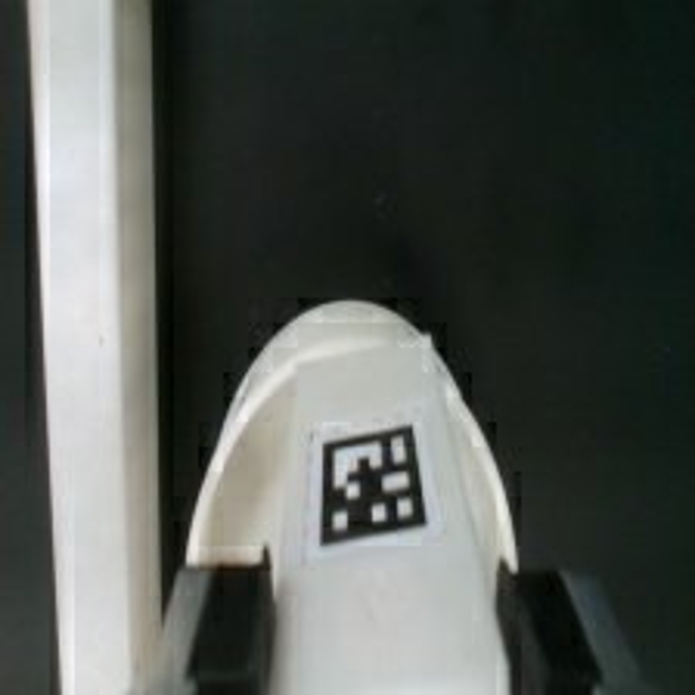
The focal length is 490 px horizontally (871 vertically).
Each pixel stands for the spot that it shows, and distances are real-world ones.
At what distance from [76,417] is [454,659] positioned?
10.9 cm

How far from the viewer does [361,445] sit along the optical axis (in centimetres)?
10.6

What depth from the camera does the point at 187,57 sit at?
15.2 centimetres

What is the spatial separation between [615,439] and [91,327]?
6.82 inches

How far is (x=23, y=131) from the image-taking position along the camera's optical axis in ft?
0.496

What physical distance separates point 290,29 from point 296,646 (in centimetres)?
11.4

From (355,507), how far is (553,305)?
0.346ft

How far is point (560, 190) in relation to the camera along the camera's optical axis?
166mm

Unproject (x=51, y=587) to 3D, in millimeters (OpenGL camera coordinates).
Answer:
(-106, -49, -172)

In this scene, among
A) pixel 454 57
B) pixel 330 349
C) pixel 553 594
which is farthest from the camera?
pixel 454 57

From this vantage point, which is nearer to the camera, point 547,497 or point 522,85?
point 522,85

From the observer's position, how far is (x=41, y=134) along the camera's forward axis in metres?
0.122

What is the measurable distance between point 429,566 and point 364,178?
0.094 m

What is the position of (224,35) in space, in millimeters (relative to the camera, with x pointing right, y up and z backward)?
(-39, 53, -152)

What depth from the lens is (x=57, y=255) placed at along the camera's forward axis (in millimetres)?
126

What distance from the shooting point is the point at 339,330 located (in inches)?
5.61

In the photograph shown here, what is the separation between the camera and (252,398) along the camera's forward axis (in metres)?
0.141

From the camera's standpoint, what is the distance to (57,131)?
12.2cm

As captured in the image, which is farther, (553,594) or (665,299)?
(665,299)

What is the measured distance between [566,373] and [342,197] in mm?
87

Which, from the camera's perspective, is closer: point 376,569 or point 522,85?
point 376,569

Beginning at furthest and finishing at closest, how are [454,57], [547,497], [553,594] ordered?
1. [547,497]
2. [454,57]
3. [553,594]

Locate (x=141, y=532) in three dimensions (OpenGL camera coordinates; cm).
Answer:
(-6.4, -3.2, -14.9)
